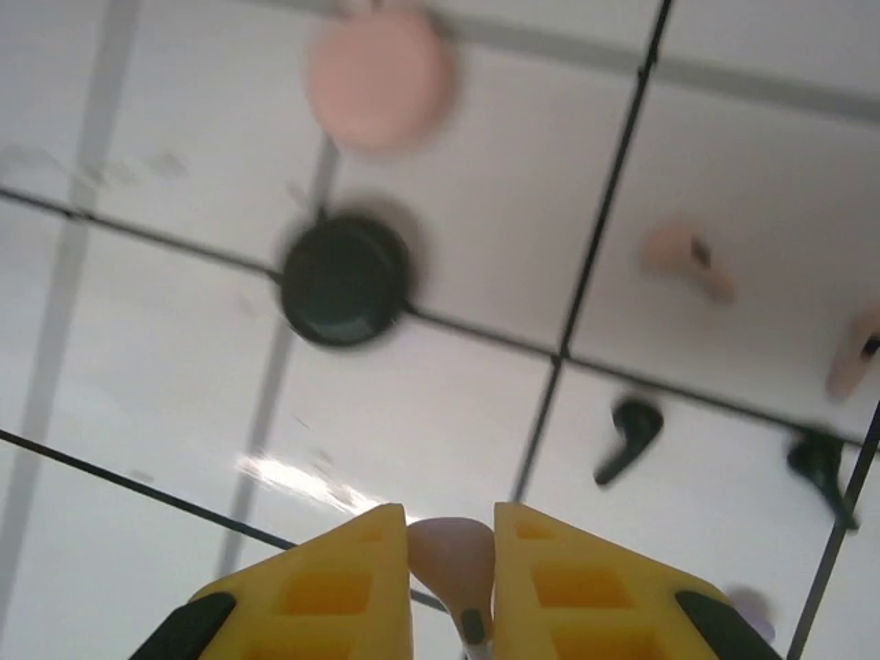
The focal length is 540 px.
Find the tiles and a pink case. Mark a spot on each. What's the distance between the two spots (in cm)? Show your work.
Tiles: pixel (165, 454), depth ≈ 21.8 cm
Pink case: pixel (380, 76), depth ≈ 17.5 cm
Gap in the image plane ≈ 16.0 cm
Depth gap = 21.8 − 17.5 = 4.3 cm
Distance = √(gap in the image plane² + depth gap²) = √(16.0² + 4.3²) = 16.6 cm
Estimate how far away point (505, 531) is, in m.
0.078
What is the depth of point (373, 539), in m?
0.078
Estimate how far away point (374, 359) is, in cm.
19.9
